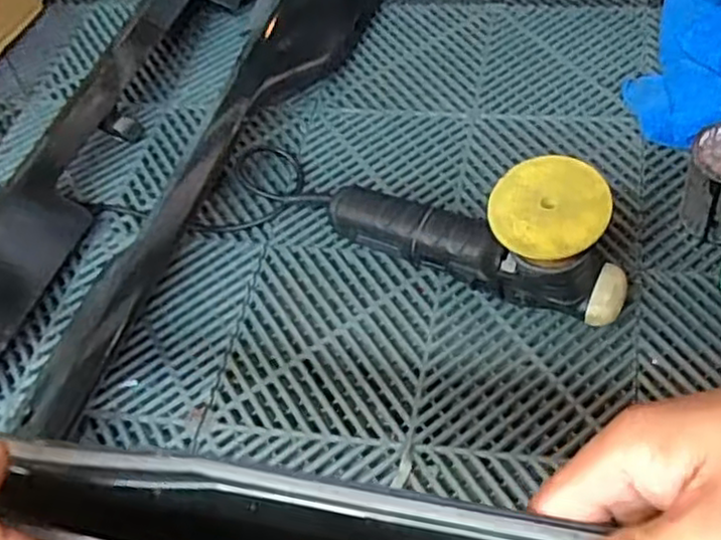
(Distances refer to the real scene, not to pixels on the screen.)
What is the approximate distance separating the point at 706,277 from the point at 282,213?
0.456 m

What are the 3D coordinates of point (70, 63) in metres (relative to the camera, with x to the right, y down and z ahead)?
(-0.379, -0.281, 1.042)

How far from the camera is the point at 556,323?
2.184 feet

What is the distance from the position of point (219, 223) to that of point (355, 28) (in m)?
0.319

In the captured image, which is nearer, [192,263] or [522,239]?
[522,239]

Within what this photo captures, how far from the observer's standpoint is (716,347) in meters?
0.611

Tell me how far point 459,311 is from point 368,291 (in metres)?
0.100

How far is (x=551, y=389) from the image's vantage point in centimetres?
63.5

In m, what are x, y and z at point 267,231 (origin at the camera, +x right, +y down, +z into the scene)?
(-0.096, -0.043, 0.808)

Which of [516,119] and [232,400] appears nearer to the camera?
[232,400]

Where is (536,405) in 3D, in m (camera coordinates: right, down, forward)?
(0.160, 0.123, 0.632)

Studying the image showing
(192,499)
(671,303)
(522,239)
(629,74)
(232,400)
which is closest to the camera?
(192,499)

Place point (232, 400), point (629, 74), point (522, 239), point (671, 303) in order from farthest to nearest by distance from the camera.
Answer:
1. point (629, 74)
2. point (232, 400)
3. point (671, 303)
4. point (522, 239)

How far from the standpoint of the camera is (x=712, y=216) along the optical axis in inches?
24.88

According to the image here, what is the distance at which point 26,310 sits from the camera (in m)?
0.830

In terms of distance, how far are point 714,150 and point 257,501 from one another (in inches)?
20.93

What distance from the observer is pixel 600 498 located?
0.223m

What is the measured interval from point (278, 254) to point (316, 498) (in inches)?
21.46

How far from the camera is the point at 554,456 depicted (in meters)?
0.602

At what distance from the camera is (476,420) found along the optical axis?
0.642 meters

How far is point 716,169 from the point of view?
0.596 meters

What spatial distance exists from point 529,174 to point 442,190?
0.674 ft

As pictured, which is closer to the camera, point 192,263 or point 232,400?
point 232,400
